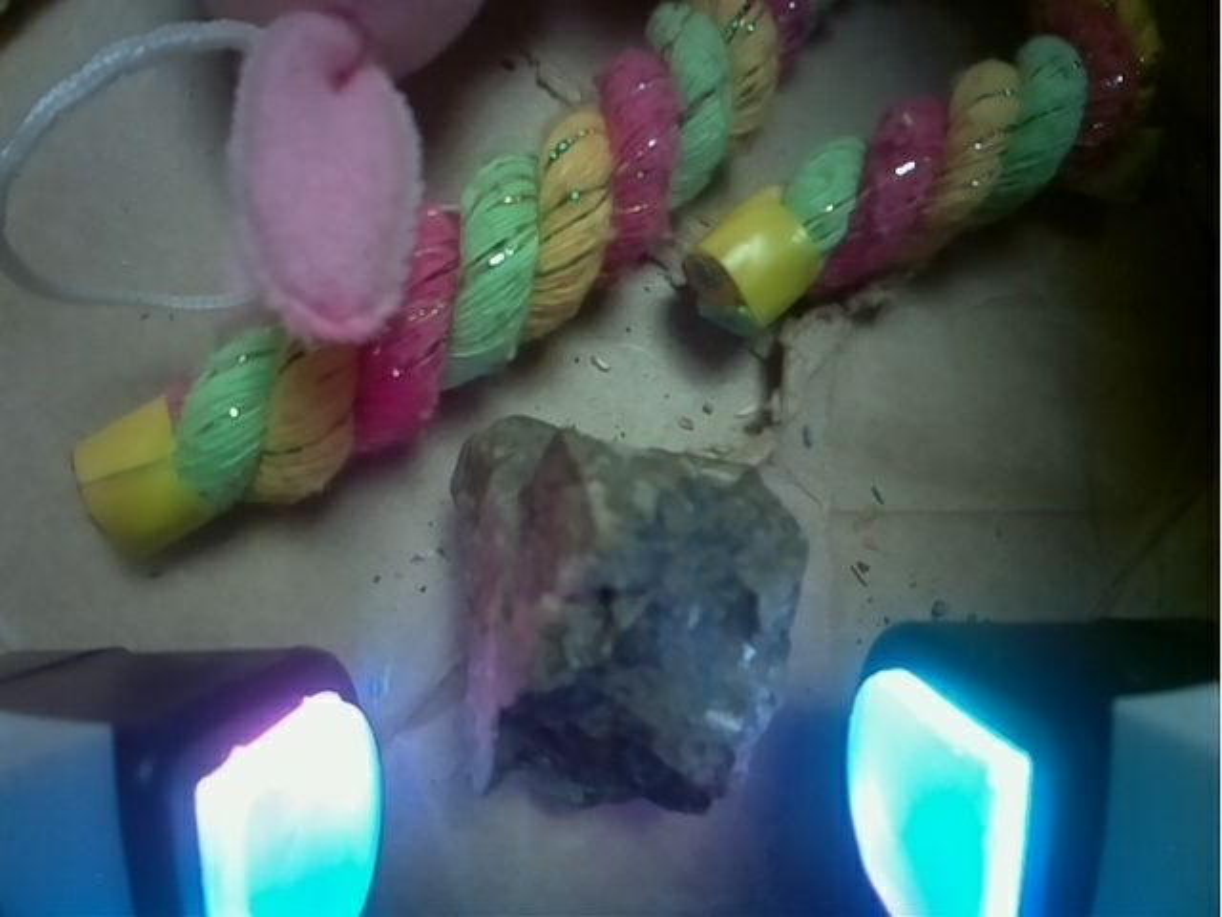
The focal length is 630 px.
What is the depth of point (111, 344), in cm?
6.7
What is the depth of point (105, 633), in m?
0.064
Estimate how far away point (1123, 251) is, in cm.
8.7
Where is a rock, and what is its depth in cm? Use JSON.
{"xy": [623, 621], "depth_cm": 4.7}
